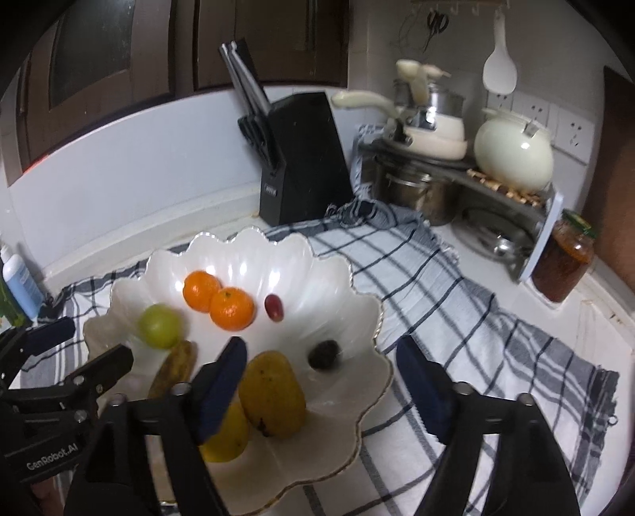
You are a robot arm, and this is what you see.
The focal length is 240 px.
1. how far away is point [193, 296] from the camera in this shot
23.9cm
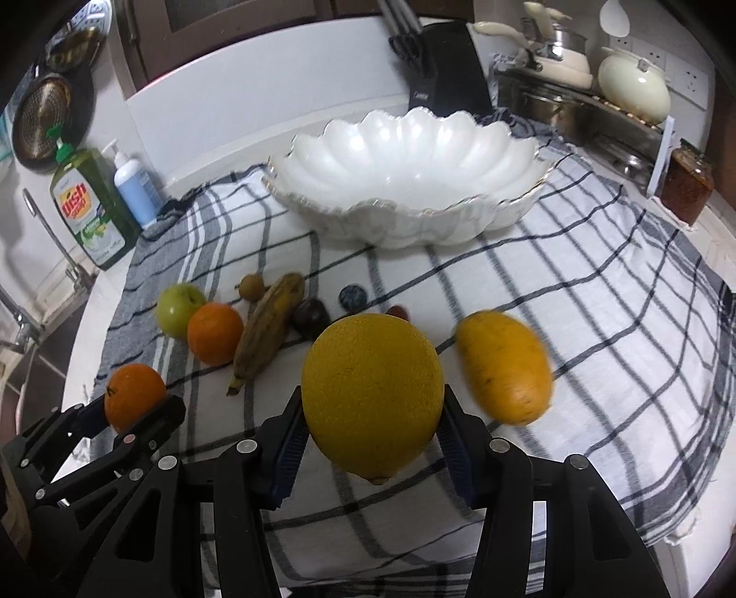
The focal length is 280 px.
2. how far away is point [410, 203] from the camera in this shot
27.7cm
